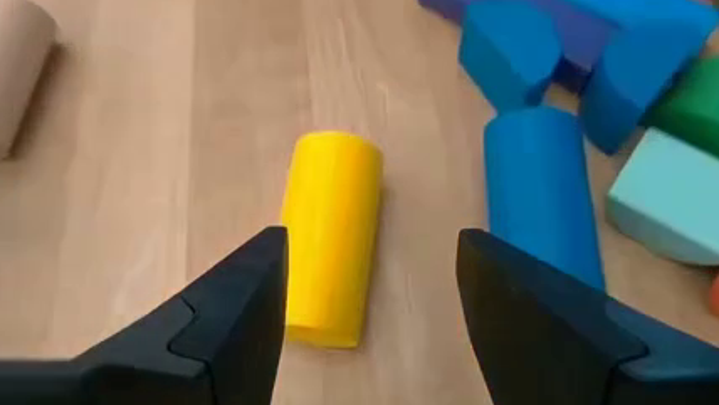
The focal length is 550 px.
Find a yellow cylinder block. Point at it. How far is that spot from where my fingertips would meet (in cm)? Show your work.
Where the fingertips would meet: pixel (377, 260), depth ≈ 11.0 cm
Yellow cylinder block: pixel (331, 257), depth ≈ 16.0 cm
Forward = object depth − fingertip depth = 16.0 − 11.0 = 5.0 cm
Right of the fingertips ≈ -0.9 cm
Down from the fingertips ≈ 0.8 cm
Total distance = √(forward² + right² + down²) = √(5.0² + (-0.9)² + 0.8²) = 5.1 cm
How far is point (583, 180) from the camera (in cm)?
15.9
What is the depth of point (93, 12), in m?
0.244
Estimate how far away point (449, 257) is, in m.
0.176
